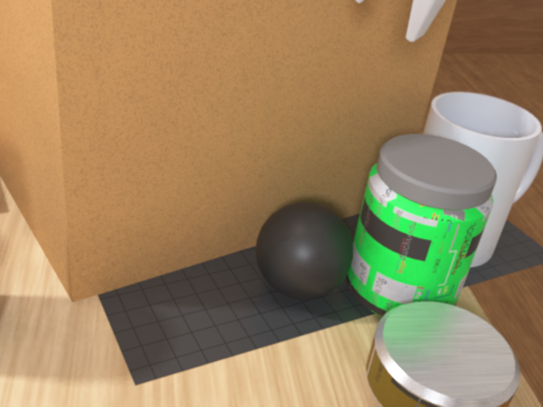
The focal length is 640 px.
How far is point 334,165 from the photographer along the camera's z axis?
0.493 meters

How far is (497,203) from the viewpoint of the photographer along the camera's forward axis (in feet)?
1.534

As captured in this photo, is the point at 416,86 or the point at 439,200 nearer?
the point at 439,200

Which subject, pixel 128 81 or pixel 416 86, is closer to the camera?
pixel 128 81

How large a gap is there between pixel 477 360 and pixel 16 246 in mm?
320

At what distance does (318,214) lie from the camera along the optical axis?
0.416 m

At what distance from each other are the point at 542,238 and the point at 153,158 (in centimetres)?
192.3

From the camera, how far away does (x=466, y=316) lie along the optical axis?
1.301 feet

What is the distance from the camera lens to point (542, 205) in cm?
223.8

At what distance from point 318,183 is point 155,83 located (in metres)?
0.174

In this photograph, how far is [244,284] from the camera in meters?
0.450

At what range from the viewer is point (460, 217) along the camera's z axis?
0.384m

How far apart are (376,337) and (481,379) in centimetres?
6.2

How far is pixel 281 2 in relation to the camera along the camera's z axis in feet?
1.264

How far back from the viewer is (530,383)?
1.519m

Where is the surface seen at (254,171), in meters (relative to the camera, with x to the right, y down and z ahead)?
(-0.012, -0.022, 0.447)

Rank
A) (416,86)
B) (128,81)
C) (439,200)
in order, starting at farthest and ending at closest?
1. (416,86)
2. (439,200)
3. (128,81)

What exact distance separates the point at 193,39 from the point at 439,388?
23.8 centimetres

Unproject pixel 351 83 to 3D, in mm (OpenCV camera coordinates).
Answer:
(58, -86, 456)

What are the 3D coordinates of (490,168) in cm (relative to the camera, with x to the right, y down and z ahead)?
(13.8, -2.2, 40.3)

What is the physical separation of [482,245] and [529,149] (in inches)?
3.23

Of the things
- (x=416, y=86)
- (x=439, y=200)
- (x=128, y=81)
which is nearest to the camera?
(x=128, y=81)
